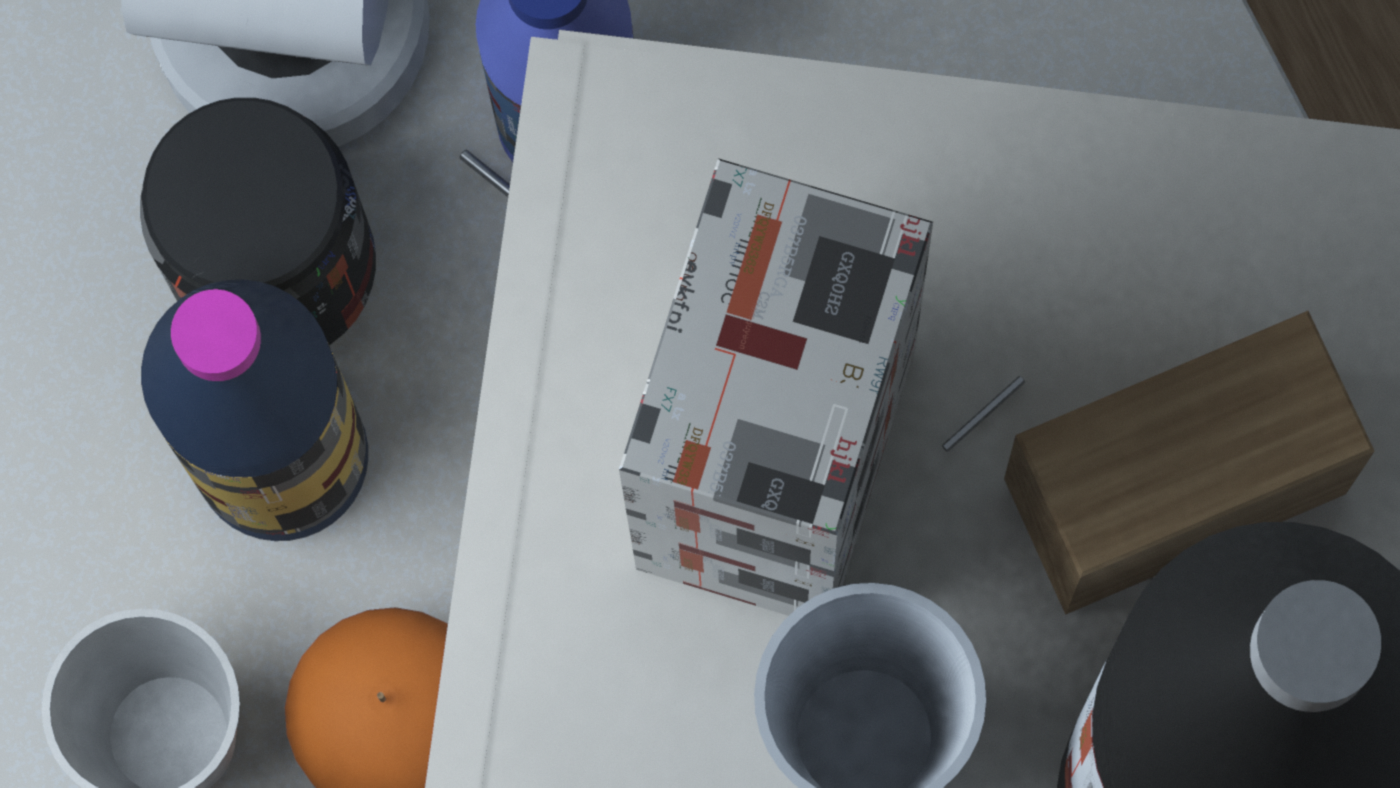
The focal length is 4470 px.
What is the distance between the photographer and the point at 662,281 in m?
1.423

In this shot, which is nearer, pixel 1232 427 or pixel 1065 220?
pixel 1232 427

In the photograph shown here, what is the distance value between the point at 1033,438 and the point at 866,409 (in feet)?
0.352

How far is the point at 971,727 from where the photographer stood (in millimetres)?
1302

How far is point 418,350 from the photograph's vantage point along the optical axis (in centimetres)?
178.5

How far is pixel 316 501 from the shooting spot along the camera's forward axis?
1.720 m

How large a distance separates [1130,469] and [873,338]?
4.86 inches

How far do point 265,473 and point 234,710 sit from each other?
96mm

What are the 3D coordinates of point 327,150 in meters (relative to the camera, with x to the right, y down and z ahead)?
(-0.140, -0.092, 1.683)

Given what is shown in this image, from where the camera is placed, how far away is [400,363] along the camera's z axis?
5.853ft

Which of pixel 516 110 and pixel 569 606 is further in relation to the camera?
pixel 516 110

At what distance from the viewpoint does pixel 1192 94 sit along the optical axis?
1802mm

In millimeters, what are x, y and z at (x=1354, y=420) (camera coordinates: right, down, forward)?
(196, 8, 1337)

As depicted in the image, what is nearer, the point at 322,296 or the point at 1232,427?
the point at 1232,427

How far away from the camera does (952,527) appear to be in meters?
1.405

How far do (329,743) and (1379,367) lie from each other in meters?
0.468

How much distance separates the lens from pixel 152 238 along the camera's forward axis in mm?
1679
